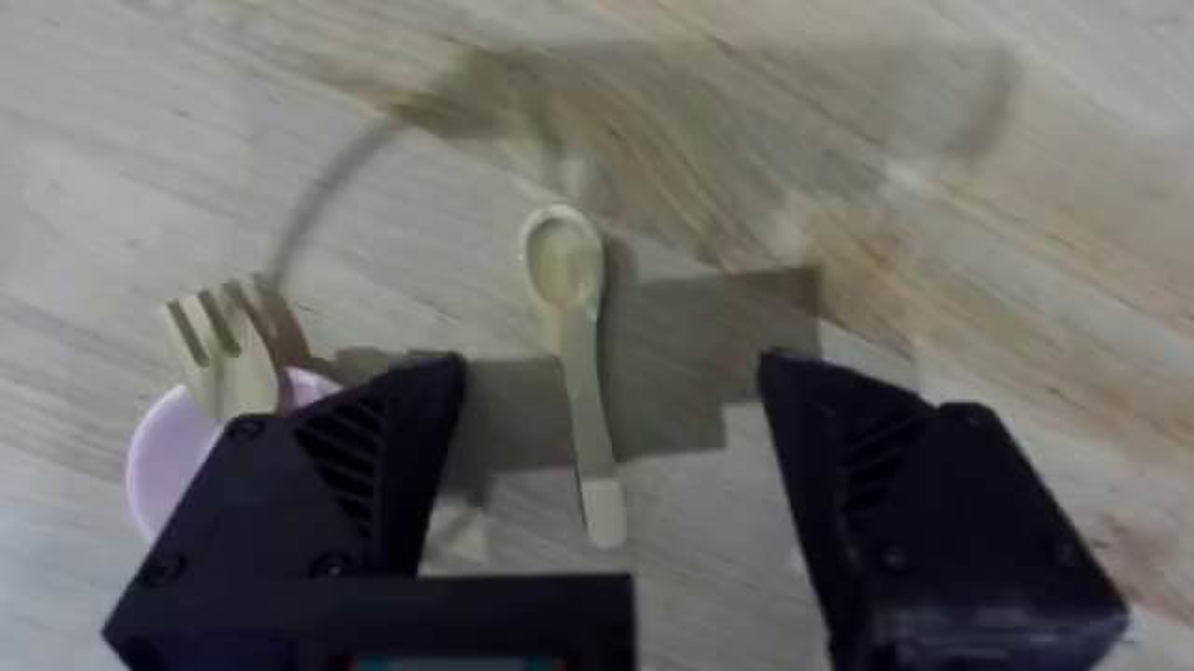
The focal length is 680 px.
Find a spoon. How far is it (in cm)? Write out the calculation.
Location: (573, 355)
Edge pixels: (556, 206), (599, 546)
Size in the image = √((599 − 556)² + (546 − 206)²) = 343 px
Actual size ≈ 11.0 cm
Distance = focal length × actual size ÷ size in the image = 680 × 11.0 ÷ 343 = 21.8 cm
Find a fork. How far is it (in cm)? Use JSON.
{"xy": [236, 345], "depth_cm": 18.3}
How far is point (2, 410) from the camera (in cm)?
19.9
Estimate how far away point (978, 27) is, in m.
0.195
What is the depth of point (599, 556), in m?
0.228
